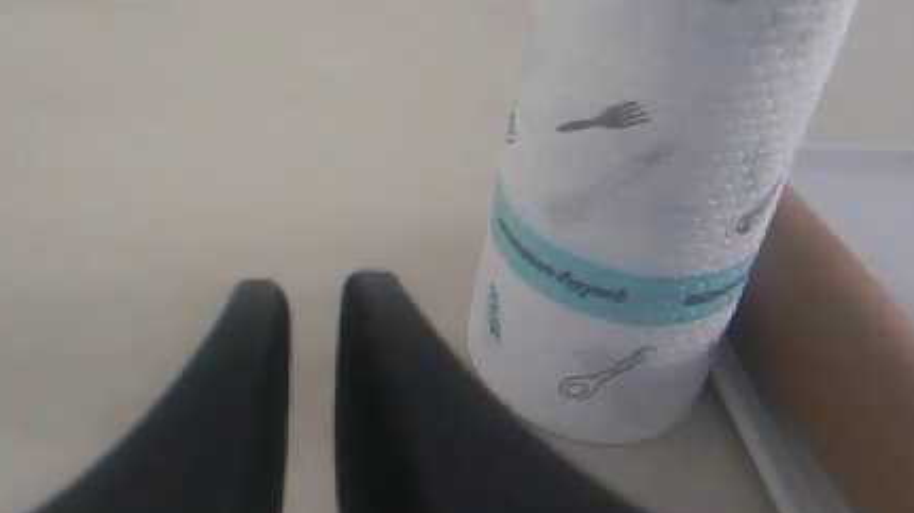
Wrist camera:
The fingertips would come level with the paper towel roll @ <679, 41> after a forward move of 15.0 cm.
The distance from the camera to the brown cardboard tube @ <883, 380> is 31.0 cm.
The left-right offset of the brown cardboard tube @ <883, 380> with respect to the end effector is 16.5 cm to the right.
